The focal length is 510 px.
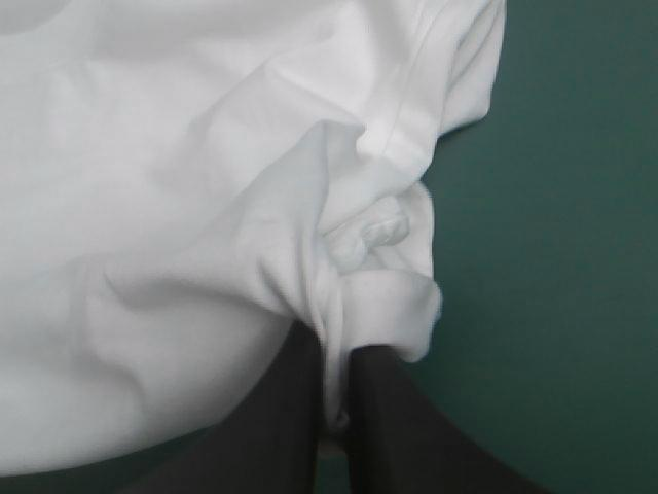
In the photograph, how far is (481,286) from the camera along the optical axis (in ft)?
0.800

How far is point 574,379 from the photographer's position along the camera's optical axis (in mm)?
237

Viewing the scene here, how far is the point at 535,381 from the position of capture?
0.239 metres

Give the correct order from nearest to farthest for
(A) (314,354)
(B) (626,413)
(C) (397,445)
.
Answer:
(C) (397,445) < (A) (314,354) < (B) (626,413)

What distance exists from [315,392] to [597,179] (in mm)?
202

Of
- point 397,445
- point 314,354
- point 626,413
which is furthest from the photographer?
point 626,413

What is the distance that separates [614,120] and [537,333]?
0.106m

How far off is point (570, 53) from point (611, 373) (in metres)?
0.151

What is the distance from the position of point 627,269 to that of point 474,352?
80 mm

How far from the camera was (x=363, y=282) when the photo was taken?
10.8 centimetres

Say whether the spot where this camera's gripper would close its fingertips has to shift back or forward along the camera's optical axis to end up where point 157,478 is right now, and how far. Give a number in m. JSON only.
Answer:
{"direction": "back", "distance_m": 0.061}

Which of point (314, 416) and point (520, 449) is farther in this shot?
point (520, 449)

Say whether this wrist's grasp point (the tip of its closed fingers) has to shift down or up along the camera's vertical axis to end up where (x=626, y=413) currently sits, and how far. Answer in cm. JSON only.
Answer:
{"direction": "down", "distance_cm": 5.5}

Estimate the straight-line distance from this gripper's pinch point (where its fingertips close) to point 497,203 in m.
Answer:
0.152

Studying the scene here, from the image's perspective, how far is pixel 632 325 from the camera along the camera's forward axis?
23.5 centimetres

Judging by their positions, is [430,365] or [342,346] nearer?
[342,346]

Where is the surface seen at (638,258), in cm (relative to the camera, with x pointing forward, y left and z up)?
(23.6, -14.3, -1.6)

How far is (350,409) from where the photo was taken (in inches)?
3.90

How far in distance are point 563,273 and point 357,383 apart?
182mm

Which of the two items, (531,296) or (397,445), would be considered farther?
(531,296)

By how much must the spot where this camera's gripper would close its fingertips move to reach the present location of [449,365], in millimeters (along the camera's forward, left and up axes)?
(121, -57, -36)

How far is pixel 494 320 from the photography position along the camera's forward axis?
242mm

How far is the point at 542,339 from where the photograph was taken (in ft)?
0.786

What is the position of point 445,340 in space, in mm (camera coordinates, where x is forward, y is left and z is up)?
(244, -57, -56)

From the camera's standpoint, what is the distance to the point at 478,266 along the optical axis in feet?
0.801

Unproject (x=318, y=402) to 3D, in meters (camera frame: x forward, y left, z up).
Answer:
(0.098, 0.002, -0.034)
